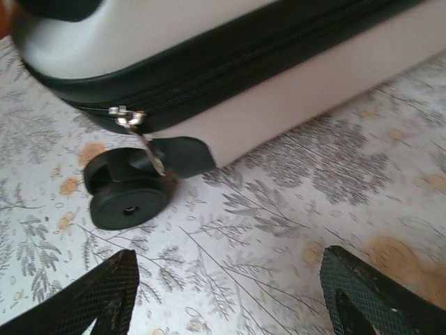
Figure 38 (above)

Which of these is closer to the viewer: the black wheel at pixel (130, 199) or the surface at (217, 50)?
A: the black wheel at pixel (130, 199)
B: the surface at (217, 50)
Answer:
B
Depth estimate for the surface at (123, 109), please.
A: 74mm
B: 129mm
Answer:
B
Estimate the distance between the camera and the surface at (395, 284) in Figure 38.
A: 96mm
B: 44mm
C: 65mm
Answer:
C
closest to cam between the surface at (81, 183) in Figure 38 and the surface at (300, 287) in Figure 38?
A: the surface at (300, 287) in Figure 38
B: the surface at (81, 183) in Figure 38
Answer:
A
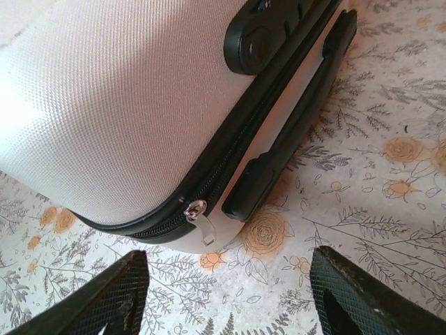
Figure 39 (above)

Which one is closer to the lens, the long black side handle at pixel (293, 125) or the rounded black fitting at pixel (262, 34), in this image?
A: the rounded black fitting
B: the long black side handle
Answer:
A
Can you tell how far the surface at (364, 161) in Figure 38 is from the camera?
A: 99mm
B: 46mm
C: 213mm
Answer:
C
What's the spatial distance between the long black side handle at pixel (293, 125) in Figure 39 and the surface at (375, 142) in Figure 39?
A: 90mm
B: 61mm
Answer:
A
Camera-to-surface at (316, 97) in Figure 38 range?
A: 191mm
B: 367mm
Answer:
A
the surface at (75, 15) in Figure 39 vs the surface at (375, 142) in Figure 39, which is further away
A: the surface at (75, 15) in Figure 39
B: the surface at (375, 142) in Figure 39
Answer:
B
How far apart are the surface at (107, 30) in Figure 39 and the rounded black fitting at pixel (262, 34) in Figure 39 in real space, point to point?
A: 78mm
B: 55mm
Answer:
A
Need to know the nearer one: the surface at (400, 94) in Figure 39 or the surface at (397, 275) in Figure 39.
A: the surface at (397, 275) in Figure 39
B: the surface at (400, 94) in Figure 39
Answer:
A
